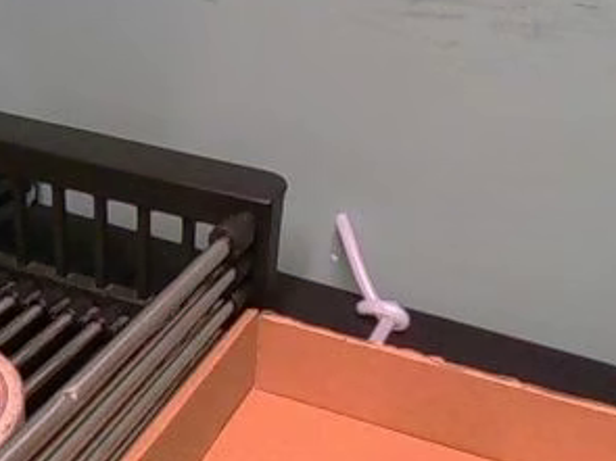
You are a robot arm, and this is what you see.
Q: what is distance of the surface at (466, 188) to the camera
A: 41.6 cm
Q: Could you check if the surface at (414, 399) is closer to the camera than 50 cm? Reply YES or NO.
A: YES
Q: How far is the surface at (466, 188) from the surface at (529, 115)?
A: 4.9 cm
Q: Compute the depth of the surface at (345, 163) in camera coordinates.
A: 43.4 cm
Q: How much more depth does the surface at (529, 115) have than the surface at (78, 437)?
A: 15.4 cm
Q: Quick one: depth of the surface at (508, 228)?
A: 41.6 cm
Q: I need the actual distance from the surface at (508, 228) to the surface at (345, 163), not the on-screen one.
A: 9.0 cm
